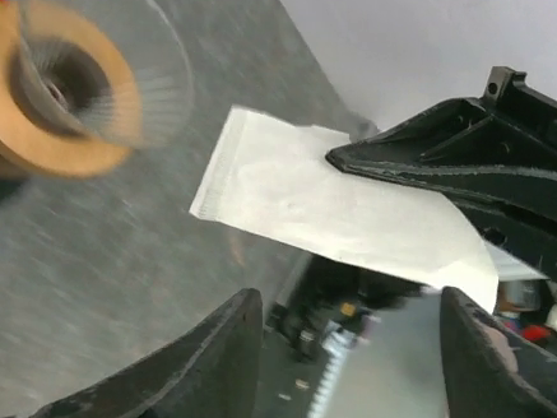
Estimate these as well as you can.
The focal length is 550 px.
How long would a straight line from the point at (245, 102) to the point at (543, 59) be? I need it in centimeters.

It comes to 39.7 centimeters.

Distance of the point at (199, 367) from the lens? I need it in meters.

0.092 meters.

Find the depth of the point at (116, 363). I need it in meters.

0.474 meters or so.

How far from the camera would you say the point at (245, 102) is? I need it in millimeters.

663 millimeters or so.

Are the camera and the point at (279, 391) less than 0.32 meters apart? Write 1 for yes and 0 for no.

0

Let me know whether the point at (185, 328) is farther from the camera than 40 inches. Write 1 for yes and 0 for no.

0

